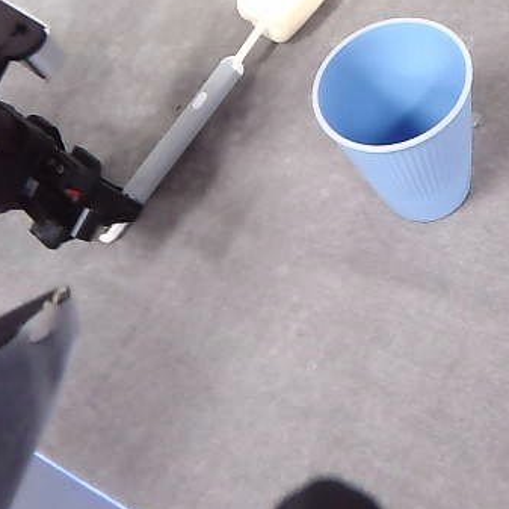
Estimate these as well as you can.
(1) how much left or right till im lined up with the grey handle
(a) left: 68 mm
(b) right: 68 mm
Solution: a
(2) State the lateral offset of the blue ribbed cup with respect to the gripper tips.
(a) left: 46 mm
(b) right: 46 mm
Solution: b
(3) What's the camera depth reading for the blue ribbed cup?
(a) 733 mm
(b) 400 mm
Solution: b
